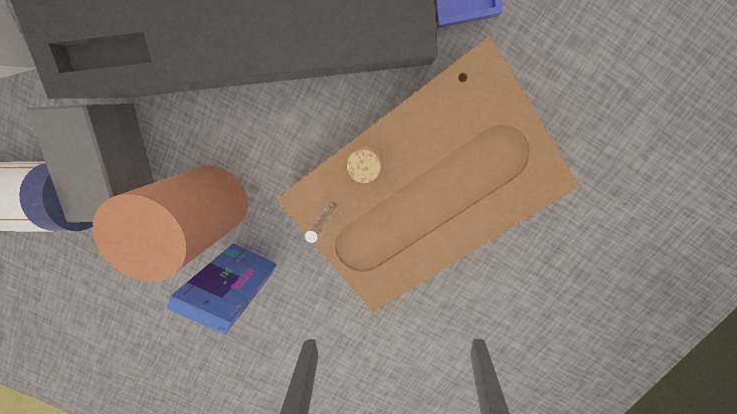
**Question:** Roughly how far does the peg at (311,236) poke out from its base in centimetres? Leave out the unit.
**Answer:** 4.7

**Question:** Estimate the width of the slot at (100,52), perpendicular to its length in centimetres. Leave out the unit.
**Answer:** 1.4

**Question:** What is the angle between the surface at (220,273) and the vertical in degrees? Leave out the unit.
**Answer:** 0

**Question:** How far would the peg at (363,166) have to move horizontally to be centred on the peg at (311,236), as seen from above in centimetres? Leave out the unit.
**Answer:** 3.5

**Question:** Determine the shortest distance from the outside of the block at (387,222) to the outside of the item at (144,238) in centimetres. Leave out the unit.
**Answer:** 3.8

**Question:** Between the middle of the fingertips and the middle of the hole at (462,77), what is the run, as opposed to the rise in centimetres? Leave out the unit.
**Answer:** 9.5

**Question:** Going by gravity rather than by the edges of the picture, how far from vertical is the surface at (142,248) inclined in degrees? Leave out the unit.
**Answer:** 90

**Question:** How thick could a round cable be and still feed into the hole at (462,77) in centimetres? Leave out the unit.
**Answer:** 0.5

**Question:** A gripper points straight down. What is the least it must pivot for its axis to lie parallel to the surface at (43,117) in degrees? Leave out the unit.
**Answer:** 90

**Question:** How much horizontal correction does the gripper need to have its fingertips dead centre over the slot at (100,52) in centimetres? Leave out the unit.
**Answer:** 18.4

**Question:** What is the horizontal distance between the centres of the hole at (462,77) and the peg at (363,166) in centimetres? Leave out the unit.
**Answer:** 7.1

